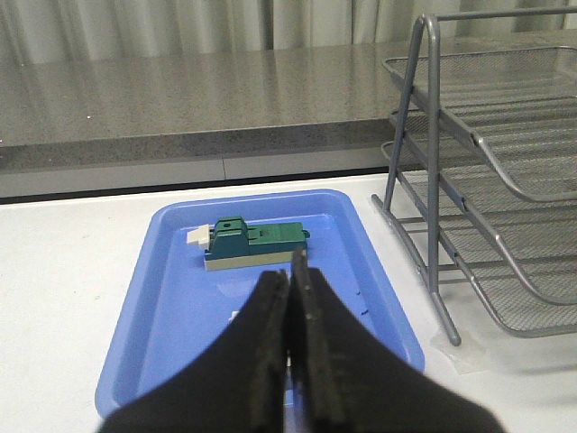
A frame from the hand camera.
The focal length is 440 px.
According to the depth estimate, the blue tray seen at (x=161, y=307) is 46.8 centimeters from the camera.
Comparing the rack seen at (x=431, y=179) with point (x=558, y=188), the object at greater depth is the rack seen at (x=431, y=179).
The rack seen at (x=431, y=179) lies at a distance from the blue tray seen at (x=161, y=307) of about 30.2 centimeters.
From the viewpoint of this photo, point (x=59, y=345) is 43.2 centimeters away.
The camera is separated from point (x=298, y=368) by 9.4 centimeters.
